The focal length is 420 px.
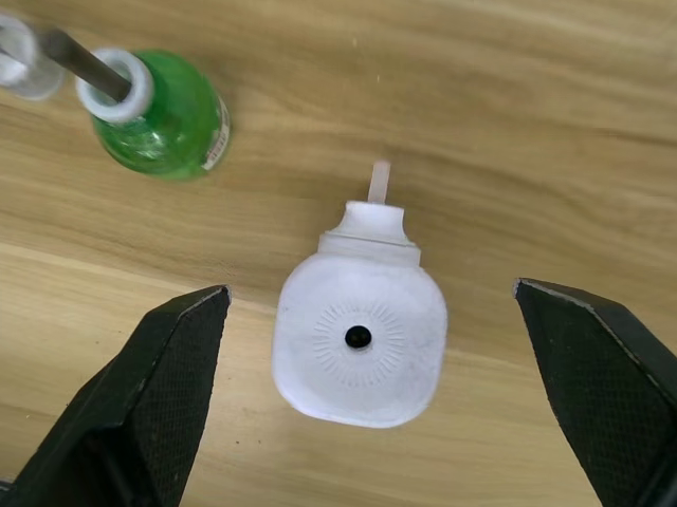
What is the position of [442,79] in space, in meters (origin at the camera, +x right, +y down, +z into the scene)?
(0.043, -0.072, 0.165)

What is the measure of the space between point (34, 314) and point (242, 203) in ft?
0.337

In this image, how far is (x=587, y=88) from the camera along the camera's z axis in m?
0.165

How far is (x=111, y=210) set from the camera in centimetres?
17.1

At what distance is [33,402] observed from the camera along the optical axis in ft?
0.586

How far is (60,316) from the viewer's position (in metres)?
0.175

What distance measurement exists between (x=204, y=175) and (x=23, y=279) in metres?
0.093

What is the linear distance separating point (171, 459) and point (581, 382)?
74 mm

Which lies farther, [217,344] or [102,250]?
[102,250]

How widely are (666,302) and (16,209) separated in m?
0.275

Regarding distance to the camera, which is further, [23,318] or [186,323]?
[23,318]

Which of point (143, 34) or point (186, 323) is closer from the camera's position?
point (186, 323)

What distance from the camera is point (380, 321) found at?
0.381 feet

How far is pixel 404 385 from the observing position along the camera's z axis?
0.115m

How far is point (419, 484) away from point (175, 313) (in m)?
0.148

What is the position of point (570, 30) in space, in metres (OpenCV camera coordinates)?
(0.094, -0.092, 0.164)

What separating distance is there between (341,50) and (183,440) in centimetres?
15.1

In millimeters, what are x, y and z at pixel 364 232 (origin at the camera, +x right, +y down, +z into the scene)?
(8, -7, 126)

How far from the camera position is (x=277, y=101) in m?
0.166

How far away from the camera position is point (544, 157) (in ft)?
0.547

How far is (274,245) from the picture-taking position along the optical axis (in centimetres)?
17.0
